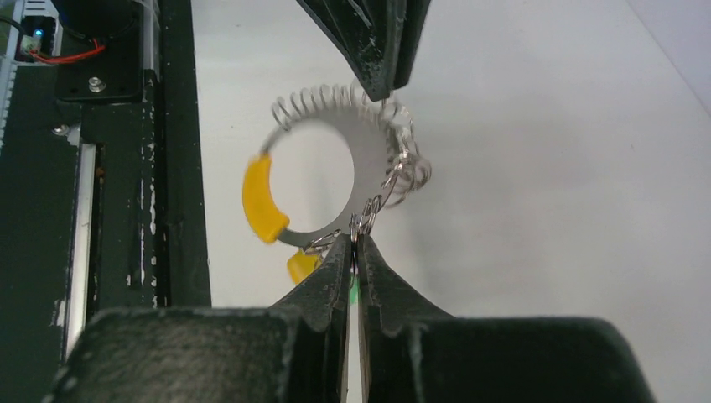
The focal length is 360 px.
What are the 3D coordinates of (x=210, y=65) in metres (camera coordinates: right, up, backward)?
(-0.161, 0.148, -0.389)

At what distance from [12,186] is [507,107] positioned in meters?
0.508

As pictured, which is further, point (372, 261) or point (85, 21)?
point (85, 21)

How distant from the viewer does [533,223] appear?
1.262ft

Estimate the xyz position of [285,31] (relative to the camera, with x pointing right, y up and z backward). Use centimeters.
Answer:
(-8.8, 20.4, -43.1)

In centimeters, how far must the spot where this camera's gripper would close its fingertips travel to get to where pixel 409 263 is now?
20.0

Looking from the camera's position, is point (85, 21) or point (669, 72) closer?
point (85, 21)

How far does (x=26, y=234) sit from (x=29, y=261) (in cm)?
2.3

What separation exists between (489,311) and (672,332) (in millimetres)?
201

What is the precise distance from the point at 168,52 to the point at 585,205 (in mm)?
500

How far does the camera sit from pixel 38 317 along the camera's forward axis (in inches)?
10.21

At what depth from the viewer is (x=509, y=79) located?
18.70 inches

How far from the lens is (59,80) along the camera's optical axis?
0.338 m

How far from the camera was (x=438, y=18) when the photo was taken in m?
0.500

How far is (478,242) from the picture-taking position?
36.2 centimetres

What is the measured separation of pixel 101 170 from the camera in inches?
12.49

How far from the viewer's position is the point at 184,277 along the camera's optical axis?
0.298 meters

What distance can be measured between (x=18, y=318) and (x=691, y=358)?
58.6cm

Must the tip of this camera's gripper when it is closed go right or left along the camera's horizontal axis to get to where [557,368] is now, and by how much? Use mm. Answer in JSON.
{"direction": "right", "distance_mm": 19}

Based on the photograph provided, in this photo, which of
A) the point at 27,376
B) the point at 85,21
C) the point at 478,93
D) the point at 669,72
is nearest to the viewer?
the point at 27,376

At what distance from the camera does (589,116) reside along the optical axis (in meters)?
0.475

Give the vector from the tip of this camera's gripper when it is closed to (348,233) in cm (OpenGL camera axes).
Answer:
(-0.2, 0.4, 0.4)

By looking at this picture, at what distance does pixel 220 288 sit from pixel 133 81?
225mm

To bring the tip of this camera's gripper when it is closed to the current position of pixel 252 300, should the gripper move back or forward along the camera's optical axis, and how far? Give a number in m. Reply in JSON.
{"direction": "forward", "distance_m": 0.148}

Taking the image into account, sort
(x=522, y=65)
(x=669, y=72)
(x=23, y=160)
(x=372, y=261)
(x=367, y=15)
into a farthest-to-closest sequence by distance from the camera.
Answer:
(x=669, y=72) → (x=522, y=65) → (x=23, y=160) → (x=367, y=15) → (x=372, y=261)

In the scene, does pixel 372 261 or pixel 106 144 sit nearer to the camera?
pixel 372 261

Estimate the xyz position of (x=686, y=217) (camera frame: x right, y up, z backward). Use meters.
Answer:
(0.397, -0.019, -0.432)
